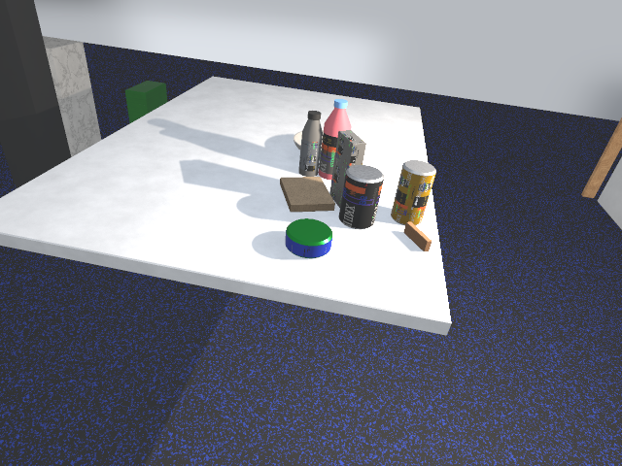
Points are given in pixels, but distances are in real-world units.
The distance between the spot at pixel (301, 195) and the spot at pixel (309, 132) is 163 mm.
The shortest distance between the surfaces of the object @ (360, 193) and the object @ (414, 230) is 61 mm.
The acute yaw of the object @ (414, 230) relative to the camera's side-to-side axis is 66 deg.
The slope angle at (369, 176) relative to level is 2 deg.
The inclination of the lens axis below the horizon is 34 deg.
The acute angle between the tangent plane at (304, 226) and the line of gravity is 90 deg.
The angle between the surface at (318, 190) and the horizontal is 0 deg.
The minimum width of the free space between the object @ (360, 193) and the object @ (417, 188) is 42 mm.
